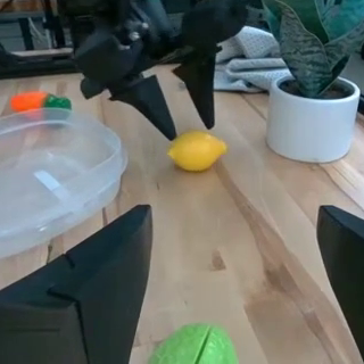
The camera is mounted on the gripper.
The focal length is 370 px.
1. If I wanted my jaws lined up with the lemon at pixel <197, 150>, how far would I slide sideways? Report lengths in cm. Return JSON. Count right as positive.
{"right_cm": -2.4}
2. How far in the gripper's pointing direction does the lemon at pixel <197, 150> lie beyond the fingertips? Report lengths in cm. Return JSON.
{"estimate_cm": 25.9}
